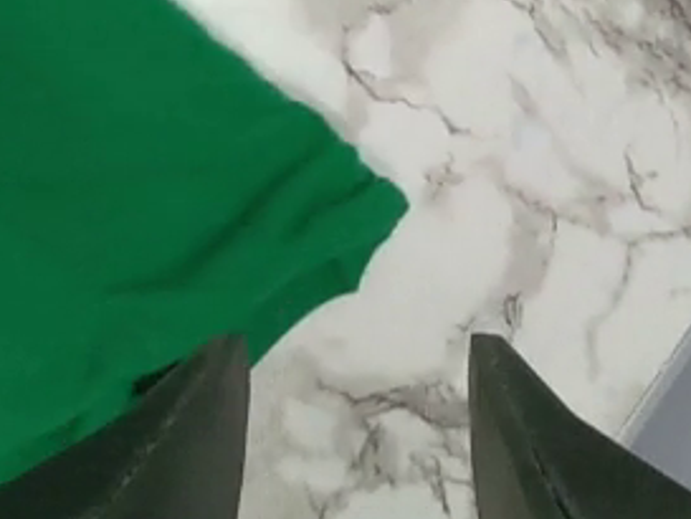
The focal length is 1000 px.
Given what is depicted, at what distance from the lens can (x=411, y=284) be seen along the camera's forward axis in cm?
34.7

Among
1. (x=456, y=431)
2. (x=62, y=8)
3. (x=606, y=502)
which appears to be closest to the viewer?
(x=606, y=502)

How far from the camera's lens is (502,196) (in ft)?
1.16

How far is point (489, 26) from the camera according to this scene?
33.3cm

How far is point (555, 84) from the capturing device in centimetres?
35.2

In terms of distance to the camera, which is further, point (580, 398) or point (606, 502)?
point (580, 398)

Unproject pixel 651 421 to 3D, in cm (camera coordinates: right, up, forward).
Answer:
(13.6, -7.2, 43.6)

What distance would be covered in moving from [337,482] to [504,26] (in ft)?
0.56

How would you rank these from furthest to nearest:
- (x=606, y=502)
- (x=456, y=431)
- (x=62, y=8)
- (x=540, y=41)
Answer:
(x=456, y=431) → (x=540, y=41) → (x=62, y=8) → (x=606, y=502)

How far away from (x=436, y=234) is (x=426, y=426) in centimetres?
7.3

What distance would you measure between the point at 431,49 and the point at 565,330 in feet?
0.42

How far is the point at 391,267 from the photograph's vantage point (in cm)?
34.2

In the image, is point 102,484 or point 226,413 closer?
point 102,484

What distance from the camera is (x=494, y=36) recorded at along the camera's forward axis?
336 mm

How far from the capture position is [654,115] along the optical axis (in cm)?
37.6

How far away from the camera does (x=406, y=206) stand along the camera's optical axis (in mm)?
323

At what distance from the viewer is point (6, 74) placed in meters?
0.27

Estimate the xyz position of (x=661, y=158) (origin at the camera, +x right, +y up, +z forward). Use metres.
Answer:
(0.124, 0.040, 0.383)

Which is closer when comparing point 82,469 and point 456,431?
point 82,469

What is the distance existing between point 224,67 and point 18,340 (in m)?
0.10

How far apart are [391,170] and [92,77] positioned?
0.339 feet

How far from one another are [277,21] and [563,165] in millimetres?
124

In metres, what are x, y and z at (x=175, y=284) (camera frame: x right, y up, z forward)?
(-0.051, -0.007, 0.302)
